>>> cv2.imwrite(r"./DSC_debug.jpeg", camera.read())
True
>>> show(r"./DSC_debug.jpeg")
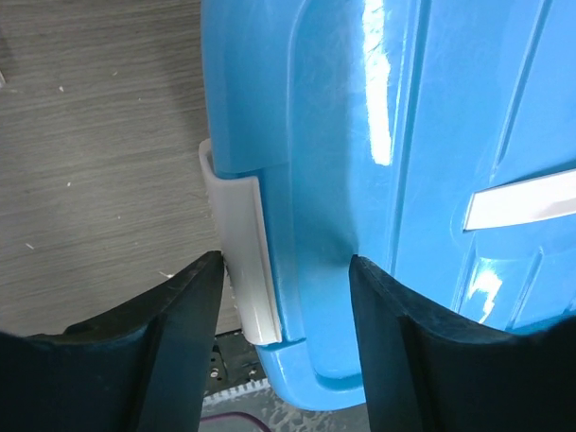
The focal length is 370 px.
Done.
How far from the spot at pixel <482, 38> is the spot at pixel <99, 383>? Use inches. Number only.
5.1
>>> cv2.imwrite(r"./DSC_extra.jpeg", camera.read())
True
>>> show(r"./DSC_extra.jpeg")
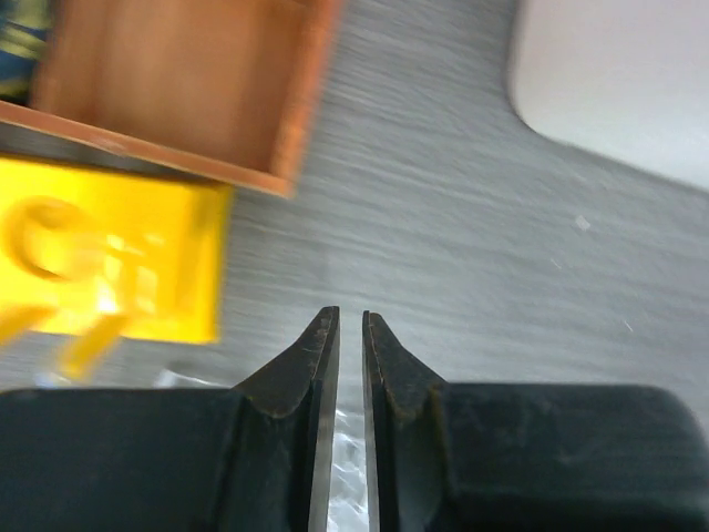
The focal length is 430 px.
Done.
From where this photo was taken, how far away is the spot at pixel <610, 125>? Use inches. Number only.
9.6
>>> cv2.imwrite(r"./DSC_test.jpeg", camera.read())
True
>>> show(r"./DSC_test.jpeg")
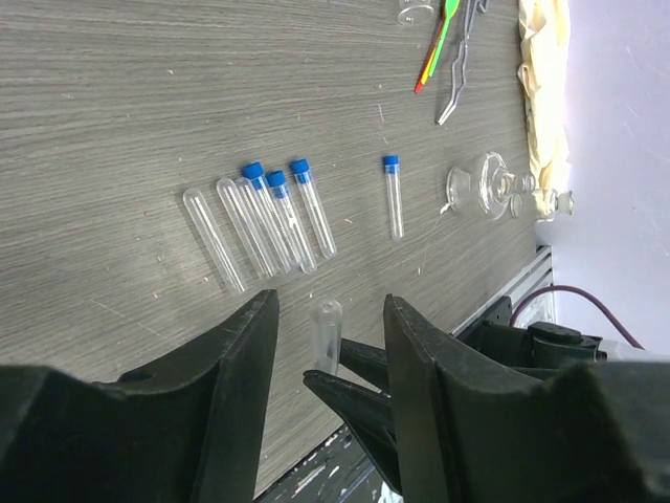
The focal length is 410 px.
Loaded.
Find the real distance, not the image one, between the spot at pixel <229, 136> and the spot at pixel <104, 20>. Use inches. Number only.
3.7
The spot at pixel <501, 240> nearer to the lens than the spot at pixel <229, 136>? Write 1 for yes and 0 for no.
0
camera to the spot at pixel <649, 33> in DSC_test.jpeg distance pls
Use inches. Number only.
22.7
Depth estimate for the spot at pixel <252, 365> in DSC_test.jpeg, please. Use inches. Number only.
4.2
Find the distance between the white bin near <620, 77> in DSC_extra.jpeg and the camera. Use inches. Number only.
9.4
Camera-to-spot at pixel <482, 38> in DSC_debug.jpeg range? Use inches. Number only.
4.4
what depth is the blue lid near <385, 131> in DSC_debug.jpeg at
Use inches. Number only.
4.8
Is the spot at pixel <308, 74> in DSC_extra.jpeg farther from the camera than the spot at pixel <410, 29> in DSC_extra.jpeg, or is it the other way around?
spot at pixel <410, 29> in DSC_extra.jpeg
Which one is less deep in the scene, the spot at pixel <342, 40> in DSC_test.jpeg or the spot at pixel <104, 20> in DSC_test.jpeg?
spot at pixel <104, 20> in DSC_test.jpeg
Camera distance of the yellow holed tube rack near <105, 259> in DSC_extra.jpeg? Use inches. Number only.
7.3
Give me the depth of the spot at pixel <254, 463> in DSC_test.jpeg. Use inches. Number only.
4.4
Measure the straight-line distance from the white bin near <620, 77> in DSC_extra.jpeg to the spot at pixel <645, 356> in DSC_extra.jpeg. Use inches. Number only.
6.8
